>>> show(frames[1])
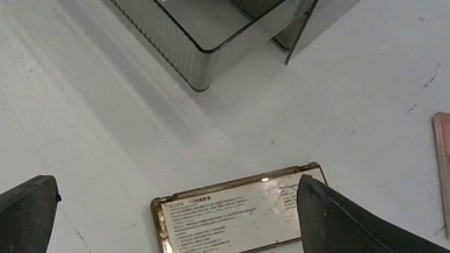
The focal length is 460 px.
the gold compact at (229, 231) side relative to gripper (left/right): right
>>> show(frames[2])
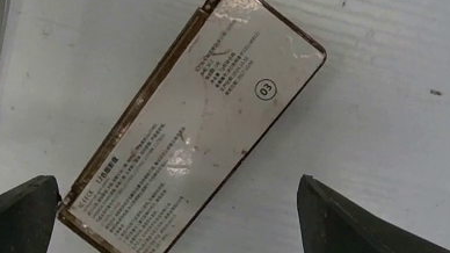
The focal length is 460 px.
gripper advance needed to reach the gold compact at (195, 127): 4 centimeters
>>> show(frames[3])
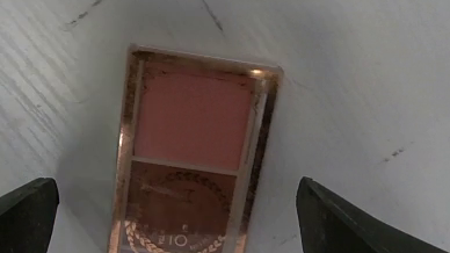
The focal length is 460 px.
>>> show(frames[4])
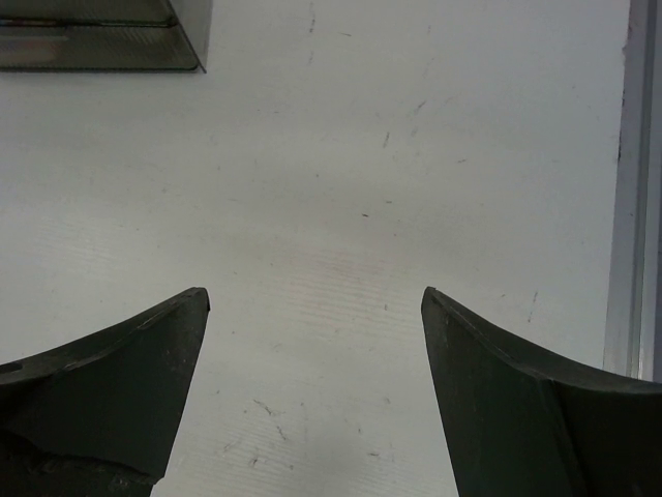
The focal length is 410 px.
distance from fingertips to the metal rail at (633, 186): 32 centimeters
